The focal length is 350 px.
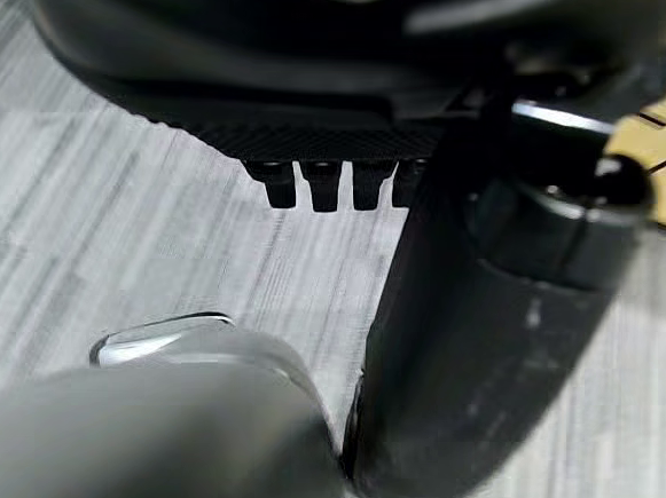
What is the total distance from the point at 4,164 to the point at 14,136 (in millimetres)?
60

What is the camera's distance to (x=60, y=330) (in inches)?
23.17

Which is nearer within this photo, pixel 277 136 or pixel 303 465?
pixel 277 136

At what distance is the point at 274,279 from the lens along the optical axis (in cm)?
63.7

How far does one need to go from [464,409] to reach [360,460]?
1.40 inches

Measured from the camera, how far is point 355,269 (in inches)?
25.96

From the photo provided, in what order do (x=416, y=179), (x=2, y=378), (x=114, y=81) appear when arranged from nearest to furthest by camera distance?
(x=114, y=81) < (x=416, y=179) < (x=2, y=378)

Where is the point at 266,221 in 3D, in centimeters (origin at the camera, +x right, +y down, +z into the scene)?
(-12.6, -5.1, 66.7)

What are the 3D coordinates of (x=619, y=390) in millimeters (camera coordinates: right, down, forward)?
(559, 277, 653)

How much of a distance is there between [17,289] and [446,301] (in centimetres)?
78.3

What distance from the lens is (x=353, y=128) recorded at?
0.062 m

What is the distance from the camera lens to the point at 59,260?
622 mm

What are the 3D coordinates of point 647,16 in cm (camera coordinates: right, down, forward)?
(3.7, -2.7, 3.9)

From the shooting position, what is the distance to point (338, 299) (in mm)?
639

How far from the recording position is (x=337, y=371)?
604 mm

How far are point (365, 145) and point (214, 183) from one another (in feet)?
2.165

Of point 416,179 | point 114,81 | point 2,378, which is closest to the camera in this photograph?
point 114,81

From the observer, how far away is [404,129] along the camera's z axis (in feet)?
0.199

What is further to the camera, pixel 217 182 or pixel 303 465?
pixel 217 182

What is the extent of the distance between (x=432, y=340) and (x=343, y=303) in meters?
0.592

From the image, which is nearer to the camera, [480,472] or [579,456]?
[480,472]

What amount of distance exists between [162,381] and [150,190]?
0.615m

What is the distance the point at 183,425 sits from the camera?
4.39 inches
